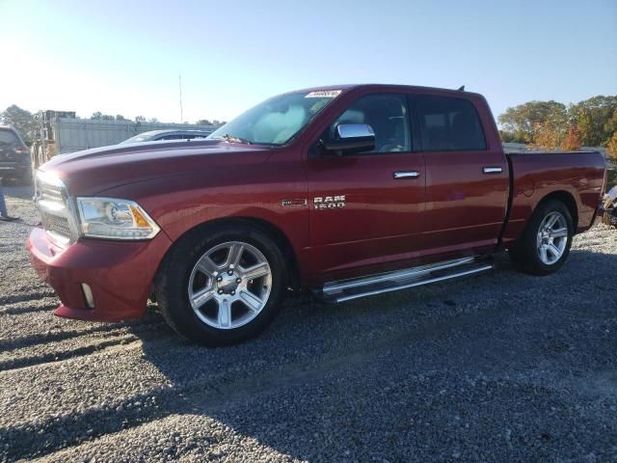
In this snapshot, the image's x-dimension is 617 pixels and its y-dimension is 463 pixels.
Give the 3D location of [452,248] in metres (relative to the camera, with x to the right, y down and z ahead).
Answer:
(1.36, 0.16, 4.51)

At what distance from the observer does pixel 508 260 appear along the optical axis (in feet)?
19.8

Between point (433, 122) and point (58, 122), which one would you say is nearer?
point (433, 122)

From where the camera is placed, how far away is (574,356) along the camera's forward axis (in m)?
3.37

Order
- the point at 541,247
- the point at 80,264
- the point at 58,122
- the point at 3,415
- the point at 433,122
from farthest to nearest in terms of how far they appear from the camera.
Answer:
1. the point at 58,122
2. the point at 541,247
3. the point at 433,122
4. the point at 80,264
5. the point at 3,415

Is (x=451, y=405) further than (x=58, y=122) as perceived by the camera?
No

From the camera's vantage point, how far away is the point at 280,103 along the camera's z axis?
4426mm

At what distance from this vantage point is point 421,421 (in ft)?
8.30

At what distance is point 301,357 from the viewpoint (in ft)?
10.7

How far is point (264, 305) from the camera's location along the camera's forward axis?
11.4 ft

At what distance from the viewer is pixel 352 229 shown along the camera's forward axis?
377cm

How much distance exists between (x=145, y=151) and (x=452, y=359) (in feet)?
8.71

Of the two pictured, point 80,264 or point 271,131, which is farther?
point 271,131

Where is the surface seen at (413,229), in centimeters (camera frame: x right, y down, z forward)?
(90, -2, 412)

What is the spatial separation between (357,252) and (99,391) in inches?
82.1

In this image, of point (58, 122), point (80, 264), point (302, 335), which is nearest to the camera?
point (80, 264)

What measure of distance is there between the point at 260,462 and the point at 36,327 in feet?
7.73

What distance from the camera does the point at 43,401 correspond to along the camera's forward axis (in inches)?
102

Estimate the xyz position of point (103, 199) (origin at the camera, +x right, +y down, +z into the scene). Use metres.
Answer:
(-1.26, -0.20, 2.94)

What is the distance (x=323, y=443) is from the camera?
91.9 inches

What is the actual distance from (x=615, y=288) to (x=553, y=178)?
4.21 ft

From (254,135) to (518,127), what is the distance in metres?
79.1

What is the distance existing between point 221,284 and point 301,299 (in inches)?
50.6
